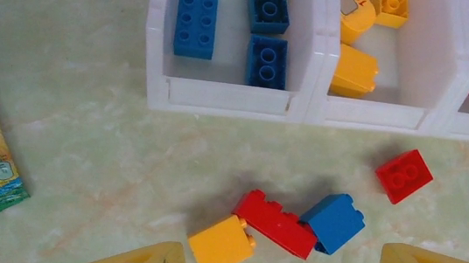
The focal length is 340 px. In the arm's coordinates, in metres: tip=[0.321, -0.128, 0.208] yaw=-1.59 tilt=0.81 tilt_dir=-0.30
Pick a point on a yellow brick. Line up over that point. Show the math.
Yellow brick: pixel (221, 245)
Going straight down, the gripper lands at: (220, 227)
Gap right in the picture ~ 0.002 m
Gap up in the picture ~ -0.013 m
Picture right, in the arm's axes = (cos(yaw), sin(yaw)) = (cos(-1.59), sin(-1.59)) = (-0.019, -1.000)
Picture up, in the arm's axes = (-sin(yaw), cos(yaw)) = (1.000, -0.019)
Move = gap right * picture right + gap up * picture up = 0.002 * (-0.019, -1.000) + (-0.013) * (1.000, -0.019) = (-0.013, -0.002) m
New position = tip + move = (0.321, -0.128) + (-0.013, -0.002) = (0.308, -0.130) m
Length of the move = sqrt((-0.013)**2 + (-0.002)**2) = 0.013 m
Lined up before moving (within 0.02 m)? 0.013 < 0.02, so yes
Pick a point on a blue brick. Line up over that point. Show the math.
Blue brick: pixel (332, 223)
Going straight down, the gripper lands at: (220, 227)
Gap right in the picture ~ 0.088 m
Gap up in the picture ~ 0.004 m
Picture right, in the arm's axes = (cos(yaw), sin(yaw)) = (cos(-1.59), sin(-1.59)) = (-0.019, -1.000)
Picture up, in the arm's axes = (-sin(yaw), cos(yaw)) = (1.000, -0.019)
Move = gap right * picture right + gap up * picture up = 0.088 * (-0.019, -1.000) + 0.004 * (1.000, -0.019) = (0.002, -0.088) m
New position = tip + move = (0.321, -0.128) + (0.002, -0.088) = (0.323, -0.216) m
Length of the move = sqrt(0.002**2 + (-0.088)**2) = 0.088 m
Lined up before moving (within 0.02 m)? 0.088 >= 0.02, so no
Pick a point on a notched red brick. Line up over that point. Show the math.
Notched red brick: pixel (276, 223)
Going straight down, the gripper lands at: (220, 227)
Gap right in the picture ~ 0.043 m
Gap up in the picture ~ 0.004 m
Picture right, in the arm's axes = (cos(yaw), sin(yaw)) = (cos(-1.59), sin(-1.59)) = (-0.019, -1.000)
Picture up, in the arm's axes = (-sin(yaw), cos(yaw)) = (1.000, -0.019)
Move = gap right * picture right + gap up * picture up = 0.043 * (-0.019, -1.000) + 0.004 * (1.000, -0.019) = (0.003, -0.043) m
New position = tip + move = (0.321, -0.128) + (0.003, -0.043) = (0.324, -0.171) m
Length of the move = sqrt(0.003**2 + (-0.043)**2) = 0.043 m
Lined up before moving (within 0.02 m)? 0.043 >= 0.02, so no
